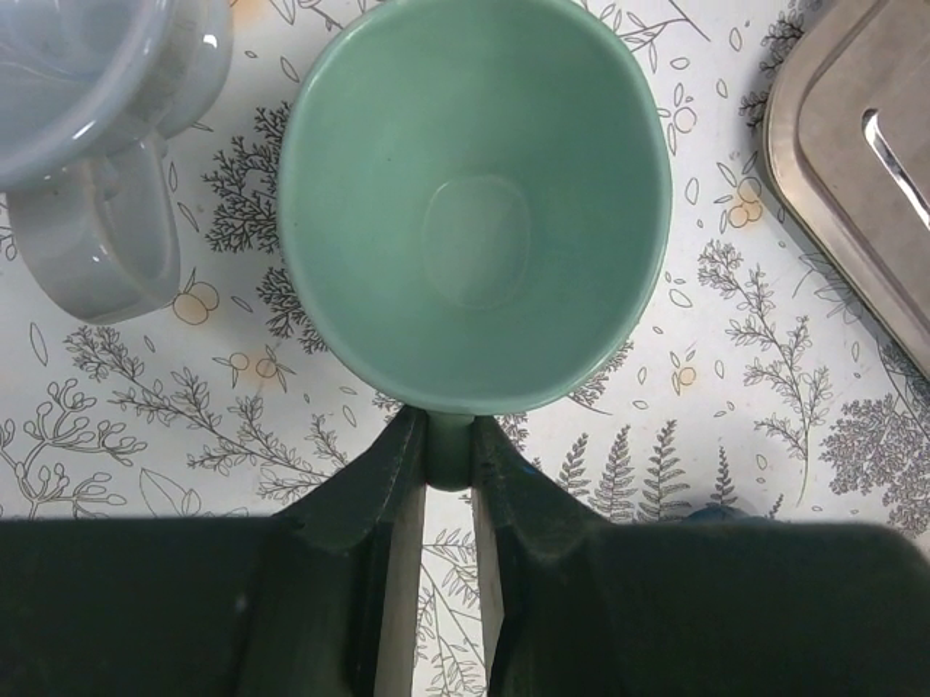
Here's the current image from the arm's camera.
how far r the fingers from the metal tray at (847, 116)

0.183 metres

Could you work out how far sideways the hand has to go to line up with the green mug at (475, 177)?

0.008 metres to the right

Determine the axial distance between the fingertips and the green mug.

0.069 metres

